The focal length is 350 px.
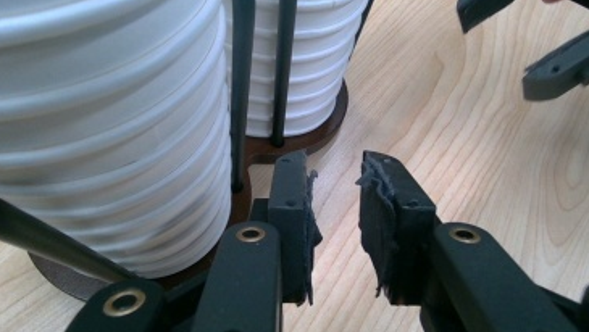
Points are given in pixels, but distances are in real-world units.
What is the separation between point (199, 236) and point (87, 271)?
1.98 inches

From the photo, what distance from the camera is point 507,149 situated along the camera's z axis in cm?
24.4

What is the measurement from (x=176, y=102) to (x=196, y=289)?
43 mm

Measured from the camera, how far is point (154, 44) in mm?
67

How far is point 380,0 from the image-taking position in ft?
1.05

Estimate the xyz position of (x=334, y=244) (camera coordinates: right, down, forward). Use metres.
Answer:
(0.022, 0.042, 0.188)

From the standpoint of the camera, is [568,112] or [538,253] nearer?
[538,253]

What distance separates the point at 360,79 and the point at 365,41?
0.05m

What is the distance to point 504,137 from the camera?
0.819ft

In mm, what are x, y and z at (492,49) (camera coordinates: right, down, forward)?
(174, -103, 305)

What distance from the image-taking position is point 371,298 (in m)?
0.17

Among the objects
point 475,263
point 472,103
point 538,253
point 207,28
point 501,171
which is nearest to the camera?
point 475,263

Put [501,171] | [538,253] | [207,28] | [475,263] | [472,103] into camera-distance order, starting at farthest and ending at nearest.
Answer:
[472,103] → [501,171] → [538,253] → [207,28] → [475,263]

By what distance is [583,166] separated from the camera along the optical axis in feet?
0.80

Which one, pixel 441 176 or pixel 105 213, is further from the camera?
pixel 441 176

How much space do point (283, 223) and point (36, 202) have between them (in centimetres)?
6.1

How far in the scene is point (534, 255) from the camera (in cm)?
20.1

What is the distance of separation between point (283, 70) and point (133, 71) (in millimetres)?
94

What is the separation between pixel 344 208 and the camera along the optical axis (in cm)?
20.1

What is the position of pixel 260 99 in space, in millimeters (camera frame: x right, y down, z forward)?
(-17, -34, 177)

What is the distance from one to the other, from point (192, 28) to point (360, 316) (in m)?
0.15

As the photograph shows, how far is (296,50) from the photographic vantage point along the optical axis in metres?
0.15

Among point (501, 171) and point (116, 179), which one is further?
point (501, 171)
